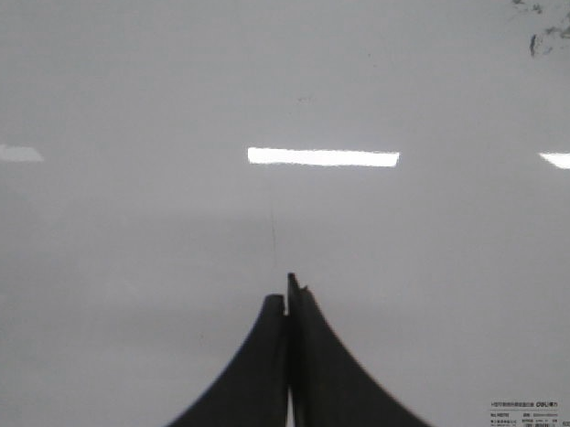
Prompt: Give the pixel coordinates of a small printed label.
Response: 534,418

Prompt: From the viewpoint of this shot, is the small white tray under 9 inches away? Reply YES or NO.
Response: I can't tell, because I don't see any small white tray.

